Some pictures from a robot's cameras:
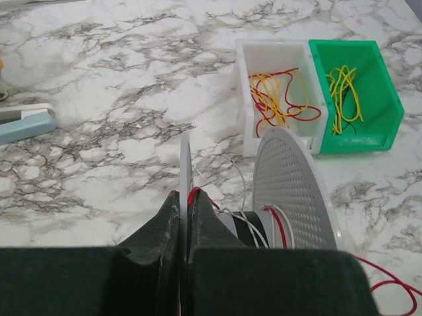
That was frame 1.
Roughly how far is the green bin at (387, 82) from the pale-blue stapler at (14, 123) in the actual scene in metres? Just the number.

0.571

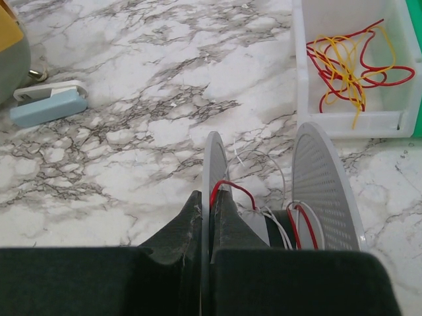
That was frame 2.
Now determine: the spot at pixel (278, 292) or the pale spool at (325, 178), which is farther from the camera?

pale spool at (325, 178)

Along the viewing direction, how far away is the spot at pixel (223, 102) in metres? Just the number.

0.382

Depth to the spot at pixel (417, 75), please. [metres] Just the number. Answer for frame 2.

0.262

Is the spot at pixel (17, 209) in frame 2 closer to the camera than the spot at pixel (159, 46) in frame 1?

Yep.

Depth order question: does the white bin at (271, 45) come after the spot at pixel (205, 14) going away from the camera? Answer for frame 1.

Nope.

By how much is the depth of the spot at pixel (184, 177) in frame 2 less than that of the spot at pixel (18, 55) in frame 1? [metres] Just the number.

0.142

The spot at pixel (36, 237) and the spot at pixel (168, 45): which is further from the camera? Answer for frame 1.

spot at pixel (168, 45)

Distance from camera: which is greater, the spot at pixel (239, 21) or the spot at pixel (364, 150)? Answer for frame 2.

spot at pixel (239, 21)

